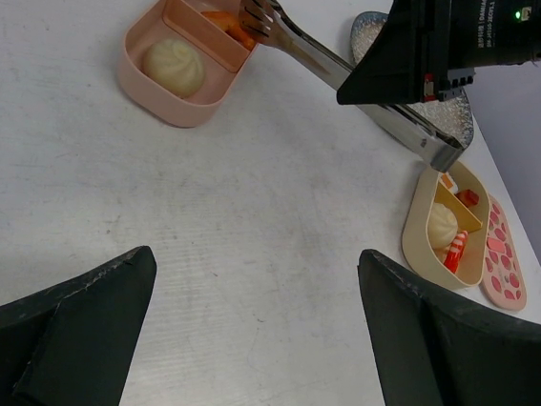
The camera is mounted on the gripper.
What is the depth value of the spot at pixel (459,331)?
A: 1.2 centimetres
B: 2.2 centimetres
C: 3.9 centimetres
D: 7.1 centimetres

D: 7.1 centimetres

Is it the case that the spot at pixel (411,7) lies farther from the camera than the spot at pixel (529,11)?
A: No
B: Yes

B: Yes

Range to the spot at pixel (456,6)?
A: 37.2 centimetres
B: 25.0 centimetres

B: 25.0 centimetres

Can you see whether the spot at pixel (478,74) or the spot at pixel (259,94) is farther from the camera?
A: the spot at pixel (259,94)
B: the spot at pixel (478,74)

B: the spot at pixel (478,74)

